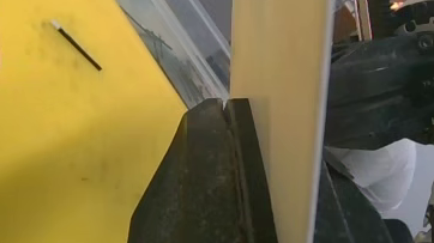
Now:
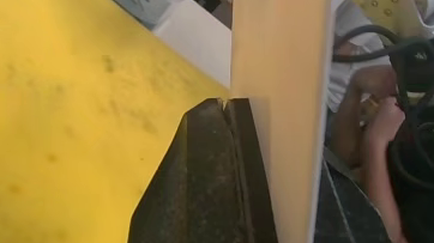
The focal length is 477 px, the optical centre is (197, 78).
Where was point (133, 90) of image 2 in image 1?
hidden
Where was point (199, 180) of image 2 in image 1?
on the gripper
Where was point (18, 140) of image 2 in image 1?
out of view
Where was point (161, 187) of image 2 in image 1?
on the gripper
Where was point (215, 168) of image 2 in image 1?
on the gripper
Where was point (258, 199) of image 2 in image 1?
on the gripper
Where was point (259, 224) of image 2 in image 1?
on the gripper
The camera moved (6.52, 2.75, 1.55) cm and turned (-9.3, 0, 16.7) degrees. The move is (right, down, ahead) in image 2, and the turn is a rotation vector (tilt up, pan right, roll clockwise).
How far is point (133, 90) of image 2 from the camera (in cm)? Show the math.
Match in image 1: hidden, so can't triangulate
Estimated depth ≈ 35.4 cm
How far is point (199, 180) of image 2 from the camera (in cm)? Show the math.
Match in image 1: it moves with the camera, so can't triangulate
Estimated depth ≈ 6.6 cm
